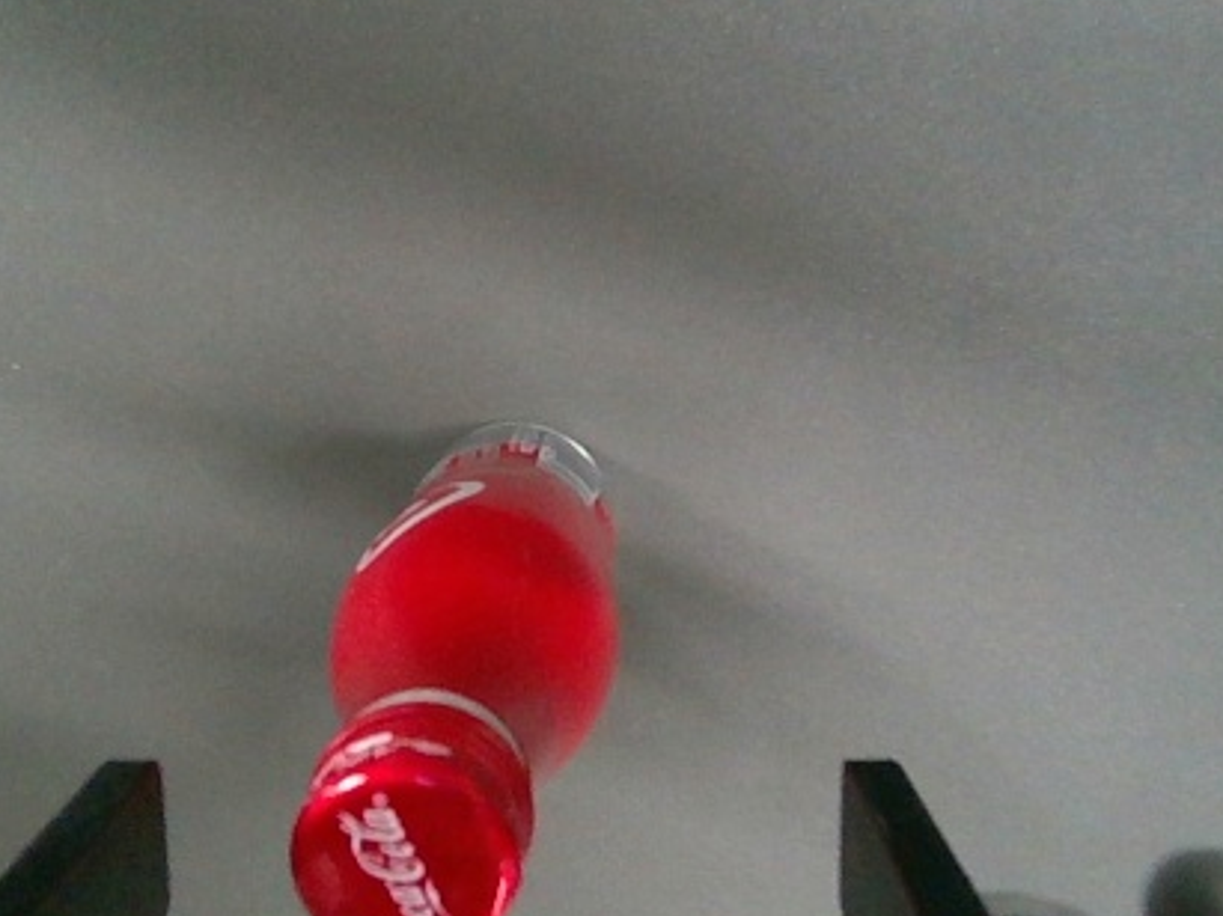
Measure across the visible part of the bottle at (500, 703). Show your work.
True span ≈ 4.3 cm
Opposite edges: (331, 670), (593, 722)
Span in pixels = √((593 - 331)² + (722 - 670)²) = 267 px
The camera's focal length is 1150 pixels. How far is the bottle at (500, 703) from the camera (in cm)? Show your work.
Distance = focal length · true span / span in pixels = 1150 · 4.3 / 267 = 18.5 cm
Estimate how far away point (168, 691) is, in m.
0.32
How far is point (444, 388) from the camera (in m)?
0.31
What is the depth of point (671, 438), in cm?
30.8
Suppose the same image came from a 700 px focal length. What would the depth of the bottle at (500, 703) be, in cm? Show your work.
Distance = focal length · true span / span in pixels = 700 · 4.3 / 267 = 11.3 cm
